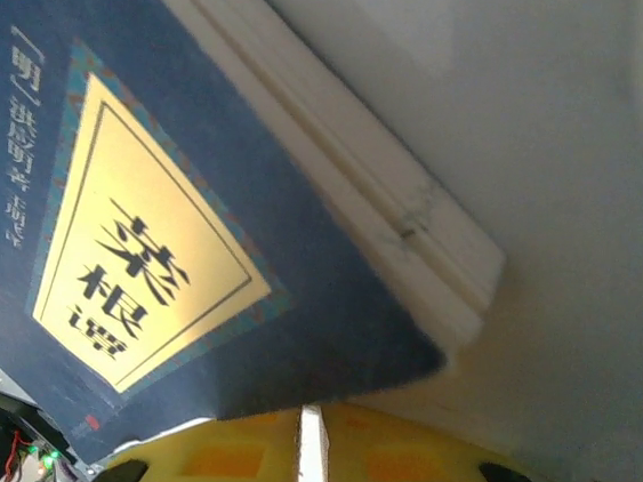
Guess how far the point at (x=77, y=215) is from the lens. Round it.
Around 7 centimetres.
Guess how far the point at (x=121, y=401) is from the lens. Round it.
Around 11 centimetres.
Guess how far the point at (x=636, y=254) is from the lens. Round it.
Around 5 centimetres.
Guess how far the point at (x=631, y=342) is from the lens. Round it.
Around 5 centimetres.
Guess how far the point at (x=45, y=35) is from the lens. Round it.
Around 5 centimetres.
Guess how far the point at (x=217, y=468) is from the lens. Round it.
Around 7 centimetres.
